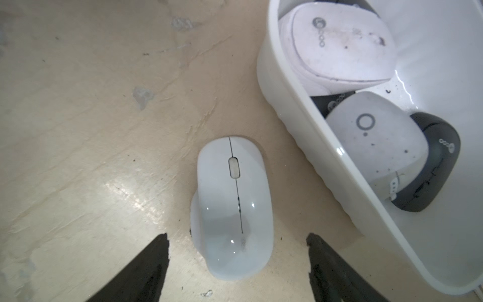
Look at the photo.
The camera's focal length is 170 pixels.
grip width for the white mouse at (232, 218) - 7 centimetres
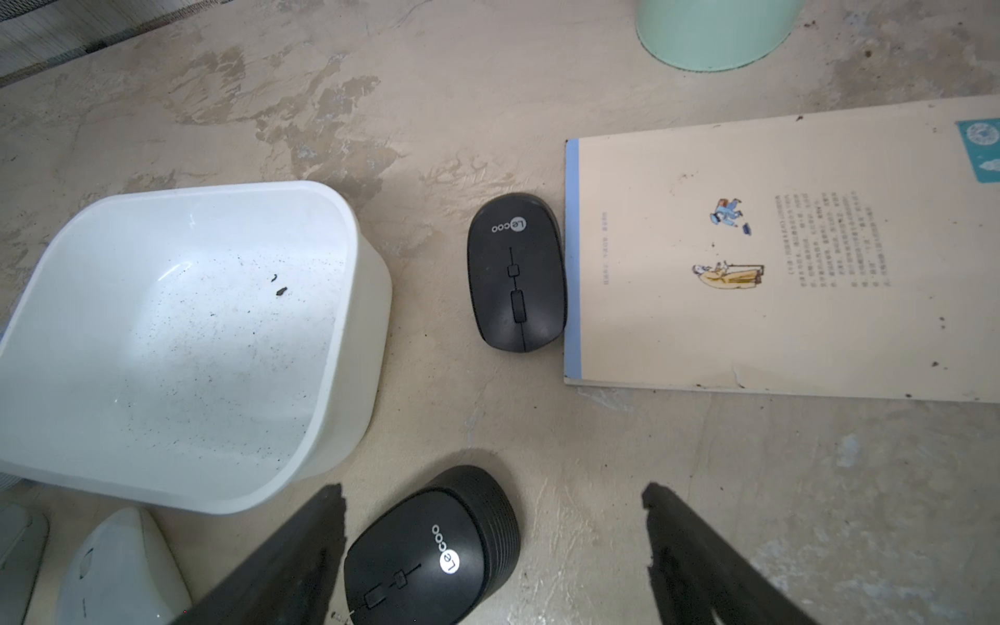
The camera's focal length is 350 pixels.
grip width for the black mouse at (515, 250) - 6 centimetres
